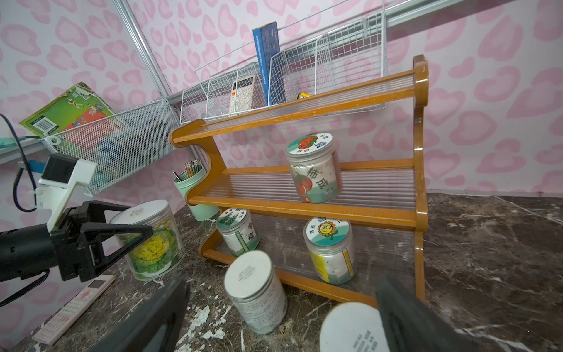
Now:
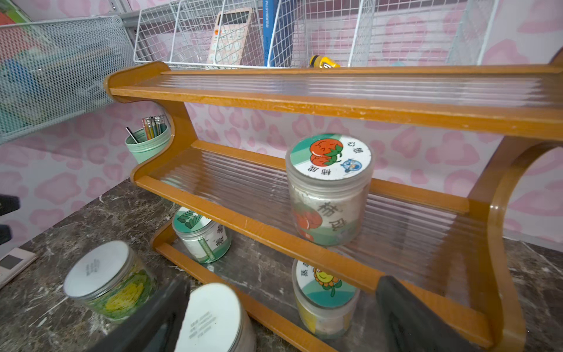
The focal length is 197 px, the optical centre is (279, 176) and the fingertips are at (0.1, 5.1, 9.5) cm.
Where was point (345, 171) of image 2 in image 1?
[317, 147]
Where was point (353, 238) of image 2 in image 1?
[337, 195]
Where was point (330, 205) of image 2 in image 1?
[313, 170]
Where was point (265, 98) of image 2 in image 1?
[267, 118]
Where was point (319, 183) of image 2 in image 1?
[303, 156]
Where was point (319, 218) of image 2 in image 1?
[309, 181]
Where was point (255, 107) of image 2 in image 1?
[263, 125]
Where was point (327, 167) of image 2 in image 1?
[307, 148]
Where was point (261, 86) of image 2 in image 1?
[265, 115]
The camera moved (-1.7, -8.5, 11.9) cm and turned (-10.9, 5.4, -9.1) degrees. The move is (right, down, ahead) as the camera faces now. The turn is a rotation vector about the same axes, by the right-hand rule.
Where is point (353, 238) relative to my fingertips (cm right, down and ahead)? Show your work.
In image 1: (337, 195)
Lens distortion: small
Without the rotation = (337, 195) rotated by (10.9, -5.4, 9.1) degrees = (316, 165)
Parallax in y = 165 - 238 = -73 px
Pixels from centre = 165 - 176 = -11 px
Depth = (focal length * move down - pixels from centre * move ahead) / parallax = (197 * (-8.5) - (-11) * 11.9) / (-73) = (-1674.5 - (-130.9)) / (-73) = -1543.6 / (-73) = 21.1 cm
Right of the camera ≈ 7.9 cm
Down from the camera ≈ 6.2 cm
From the fingertips = (right, down, depth) - fingertips = (7.9, 6.2, 21.1) - (0.1, 5.1, 9.5) = (7.8, 1.1, 11.6) cm
Would closing now pinch that exact spot? no
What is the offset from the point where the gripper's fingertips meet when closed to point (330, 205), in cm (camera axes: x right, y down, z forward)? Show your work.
In image 1: (313, 170)
Lens distortion: small
Without the rotation = (313, 170) rotated by (10.9, -5.4, 9.1) degrees = (298, 136)
Parallax in y = 136 - 205 = -69 px
Pixels from centre = 136 - 176 = -40 px
Depth = (focal length * move down - pixels from centre * move ahead) / parallax = (197 * (-8.5) - (-40) * 11.9) / (-69) = (-1674.5 - (-476)) / (-69) = -1198.5 / (-69) = 17.4 cm
Right of the camera = (x - centre x) * depth / focal length = (330 - 279) * 17.4 / 197 = 4.5 cm
Down from the camera = (y - centre y) * depth / focal length = (205 - 176) * 17.4 / 197 = 2.6 cm
From the fingertips = (right, down, depth) - fingertips = (4.5, 2.6, 17.4) - (0.1, 5.1, 9.5) = (4.4, -2.5, 7.9) cm
Would closing now pinch that exact spot? no
